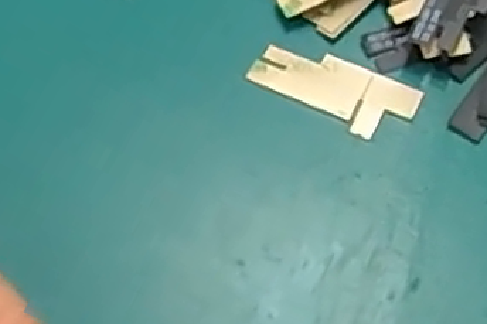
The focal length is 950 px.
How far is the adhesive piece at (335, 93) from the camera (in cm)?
23.1
